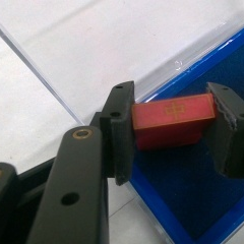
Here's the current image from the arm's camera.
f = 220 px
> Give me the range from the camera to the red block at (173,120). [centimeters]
The depth is 7.6 cm.
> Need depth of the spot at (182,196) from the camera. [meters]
Close to 0.110 m.
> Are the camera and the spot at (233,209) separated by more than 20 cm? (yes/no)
No.
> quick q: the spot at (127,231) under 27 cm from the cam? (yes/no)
Yes.
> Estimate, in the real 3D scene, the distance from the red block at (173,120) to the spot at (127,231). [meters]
They're about 0.078 m apart.
